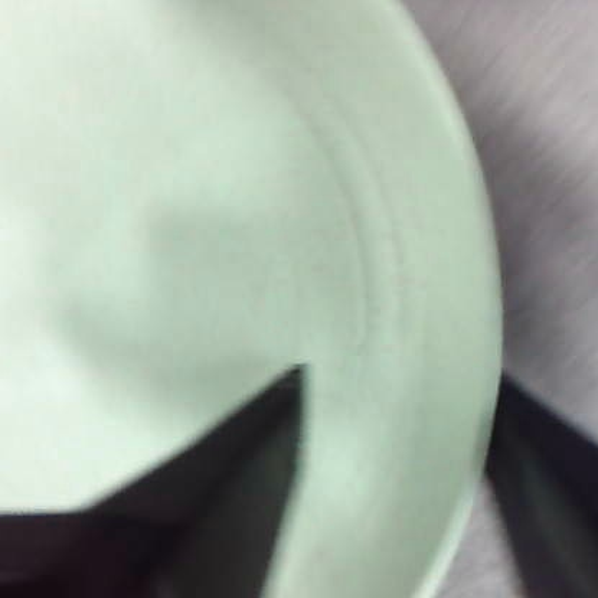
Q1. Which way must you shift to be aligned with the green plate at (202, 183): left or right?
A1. Left.

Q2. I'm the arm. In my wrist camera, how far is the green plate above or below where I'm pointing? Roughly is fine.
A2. Up 3 centimeters.

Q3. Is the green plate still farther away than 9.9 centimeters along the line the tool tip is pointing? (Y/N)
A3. N.

